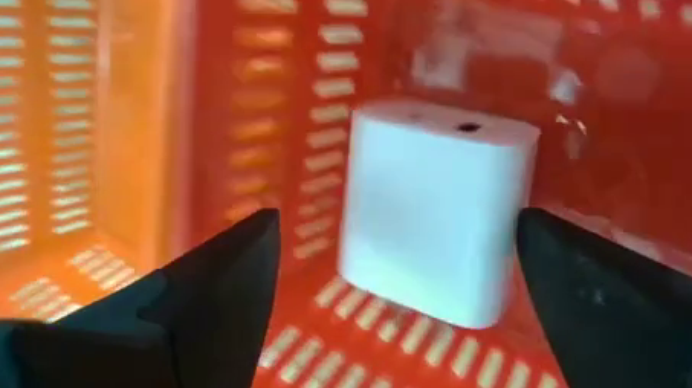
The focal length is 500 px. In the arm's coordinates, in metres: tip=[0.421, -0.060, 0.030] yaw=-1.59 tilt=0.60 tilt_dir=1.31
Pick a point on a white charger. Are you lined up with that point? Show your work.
White charger: at (439, 210)
Going straight down, the gripper lands at: (403, 232)
Error right in the image: about 0.009 m
Error up in the image: about 0.008 m
Image right, in the arm's axes = (cos(yaw), sin(yaw)) = (cos(-1.59), sin(-1.59)) = (-0.019, -1.000)
Image up, in the arm's axes = (-sin(yaw), cos(yaw)) = (1.000, -0.019)
Move = error right * image right + error up * image up = 0.009 * (-0.019, -1.000) + 0.008 * (1.000, -0.019) = (0.008, -0.009) m
Target = tip + move = (0.421, -0.060) + (0.008, -0.009) = (0.429, -0.069) m
Length of the move = sqrt(0.008^2 + (-0.009)^2) = 0.012 m
Lined up (within 0.02 m)? 0.012 < 0.02, so yes
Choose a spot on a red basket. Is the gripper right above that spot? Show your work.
Red basket: at (660, 66)
Going straight down, the gripper lands at: (403, 232)
Error right in the image: about 0.043 m
Error up in the image: about 0.036 m
Image right, in the arm's axes = (cos(yaw), sin(yaw)) = (cos(-1.59), sin(-1.59)) = (-0.019, -1.000)
Image up, in the arm's axes = (-sin(yaw), cos(yaw)) = (1.000, -0.019)
Move = error right * image right + error up * image up = 0.043 * (-0.019, -1.000) + 0.036 * (1.000, -0.019) = (0.035, -0.044) m
Target = tip + move = (0.421, -0.060) + (0.035, -0.044) = (0.456, -0.104) m
Length of the move = sqrt(0.035^2 + (-0.044)^2) = 0.056 m
Lined up (within 0.02 m)? 0.056 >= 0.02, so no
